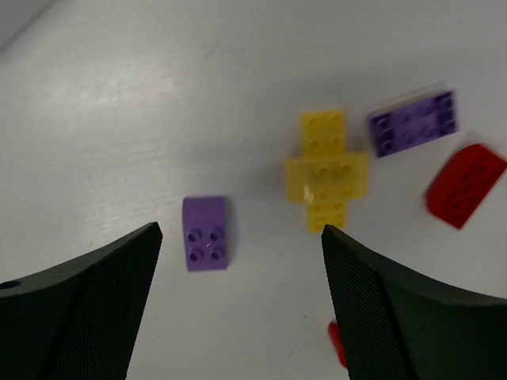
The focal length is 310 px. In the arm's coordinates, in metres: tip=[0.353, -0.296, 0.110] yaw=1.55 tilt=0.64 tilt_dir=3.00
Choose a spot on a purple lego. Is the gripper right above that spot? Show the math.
Purple lego: pixel (203, 213)
Where the gripper would land: (234, 184)
Error right in the image ≈ -0.024 m
Error up in the image ≈ -0.017 m
Image right, in the arm's axes = (cos(yaw), sin(yaw)) = (cos(1.55), sin(1.55)) = (0.021, 1.000)
Image up, in the arm's axes = (-sin(yaw), cos(yaw)) = (-1.000, 0.021)
Move = error right · image right + error up · image up = -0.024 · (0.021, 1.000) + (-0.017) · (-1.000, 0.021) = (0.016, -0.024) m
Target = tip + move = (0.353, -0.296) + (0.016, -0.024) = (0.369, -0.320) m
Distance to move = √(0.016² + (-0.024)²) = 0.029 m
Lined up (within 0.02 m)? 0.029 ≥ 0.02, so no
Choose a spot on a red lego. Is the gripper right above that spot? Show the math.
Red lego: pixel (472, 170)
Where the gripper would land: (234, 184)
Error right in the image ≈ 0.180 m
Error up in the image ≈ 0.015 m
Image right, in the arm's axes = (cos(yaw), sin(yaw)) = (cos(1.55), sin(1.55)) = (0.021, 1.000)
Image up, in the arm's axes = (-sin(yaw), cos(yaw)) = (-1.000, 0.021)
Move = error right · image right + error up · image up = 0.180 · (0.021, 1.000) + 0.015 · (-1.000, 0.021) = (-0.011, 0.180) m
Target = tip + move = (0.353, -0.296) + (-0.011, 0.180) = (0.342, -0.116) m
Distance to move = √((-0.011)² + 0.180²) = 0.180 m
Lined up (within 0.02 m)? 0.180 ≥ 0.02, so no
